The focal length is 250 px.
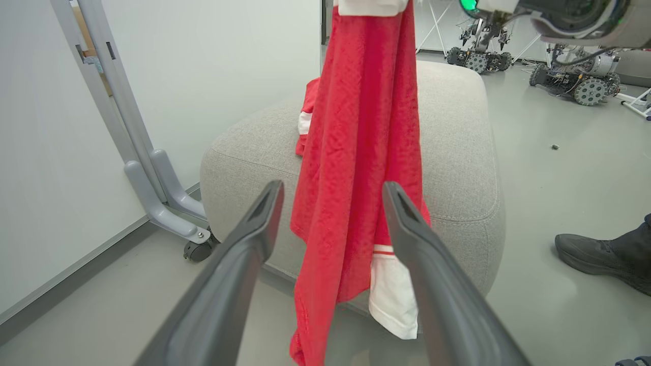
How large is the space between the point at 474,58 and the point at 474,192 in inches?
122.46

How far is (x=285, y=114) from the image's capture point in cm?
53.3

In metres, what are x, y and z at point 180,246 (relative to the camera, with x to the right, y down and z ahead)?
(-0.402, 0.199, 0.676)

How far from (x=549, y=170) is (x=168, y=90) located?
1478mm

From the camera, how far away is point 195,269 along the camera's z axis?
617 millimetres

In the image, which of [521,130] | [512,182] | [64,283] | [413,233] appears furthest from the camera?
[521,130]

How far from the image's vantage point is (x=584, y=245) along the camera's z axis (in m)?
0.646

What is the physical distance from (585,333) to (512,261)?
20.5 cm

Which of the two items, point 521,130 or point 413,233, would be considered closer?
point 413,233

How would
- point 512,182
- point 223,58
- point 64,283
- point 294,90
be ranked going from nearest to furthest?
point 64,283
point 223,58
point 512,182
point 294,90

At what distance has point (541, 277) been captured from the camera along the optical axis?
2.038 ft

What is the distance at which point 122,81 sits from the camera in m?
0.542

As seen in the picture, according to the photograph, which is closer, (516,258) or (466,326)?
(466,326)

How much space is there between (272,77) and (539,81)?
2679 millimetres

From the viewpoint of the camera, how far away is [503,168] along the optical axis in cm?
106.1

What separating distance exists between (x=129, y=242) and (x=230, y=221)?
0.432m

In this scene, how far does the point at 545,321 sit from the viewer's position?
52.5 centimetres

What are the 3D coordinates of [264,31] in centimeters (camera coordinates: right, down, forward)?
(-22.8, -52.9, 90.9)

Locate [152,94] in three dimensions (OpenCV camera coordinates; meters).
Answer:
(-0.437, -0.202, 0.609)

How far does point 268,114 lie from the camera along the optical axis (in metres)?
0.542

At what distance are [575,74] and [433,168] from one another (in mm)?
2329

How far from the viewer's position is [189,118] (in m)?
0.723

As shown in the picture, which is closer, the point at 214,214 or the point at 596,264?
the point at 214,214
